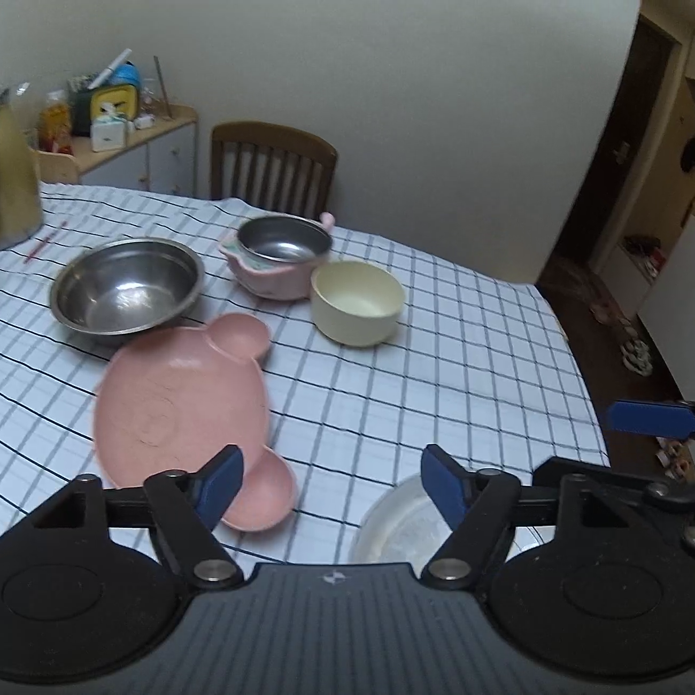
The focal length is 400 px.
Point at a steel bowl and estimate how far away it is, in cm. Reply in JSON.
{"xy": [276, 237], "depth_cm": 52.8}
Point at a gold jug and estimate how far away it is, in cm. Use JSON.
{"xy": [17, 199], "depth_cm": 47.9}
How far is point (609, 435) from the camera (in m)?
1.483
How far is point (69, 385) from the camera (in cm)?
35.5
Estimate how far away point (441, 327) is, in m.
0.533
